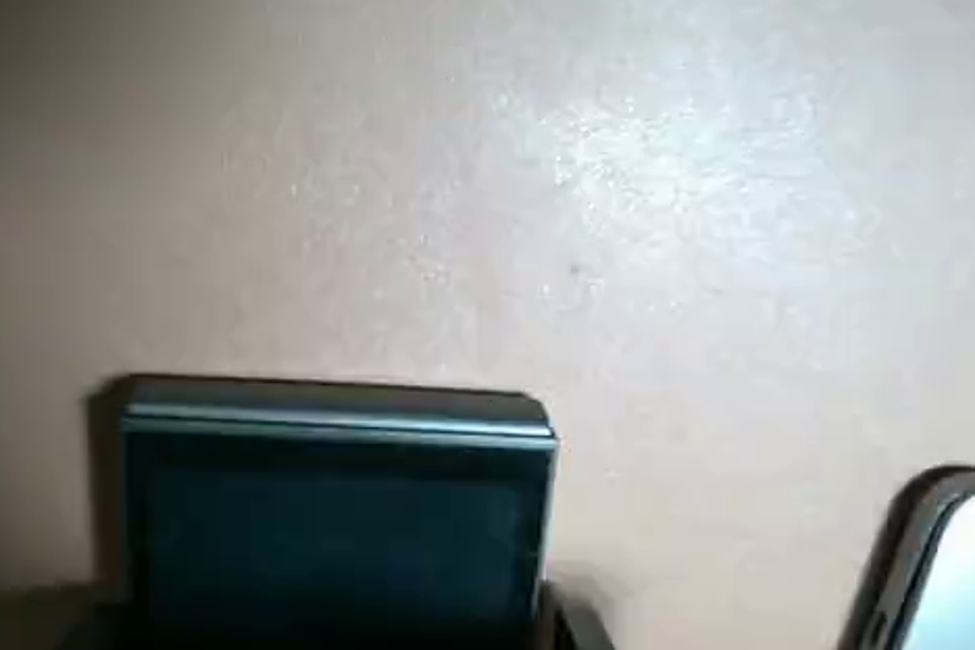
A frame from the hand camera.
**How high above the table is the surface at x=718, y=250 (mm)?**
It's 0 millimetres up.

